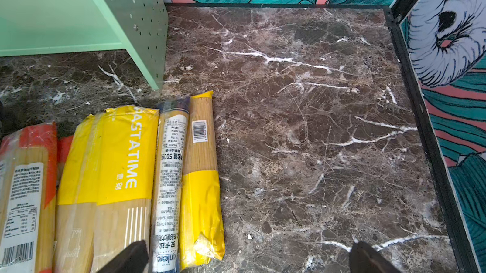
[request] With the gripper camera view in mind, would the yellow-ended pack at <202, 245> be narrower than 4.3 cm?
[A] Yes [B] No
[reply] B
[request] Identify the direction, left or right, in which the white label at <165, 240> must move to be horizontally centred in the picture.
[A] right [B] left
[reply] A
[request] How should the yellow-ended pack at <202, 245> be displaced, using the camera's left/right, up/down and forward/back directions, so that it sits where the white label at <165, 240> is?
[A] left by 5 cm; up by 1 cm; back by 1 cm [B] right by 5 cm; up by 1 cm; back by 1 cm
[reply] A
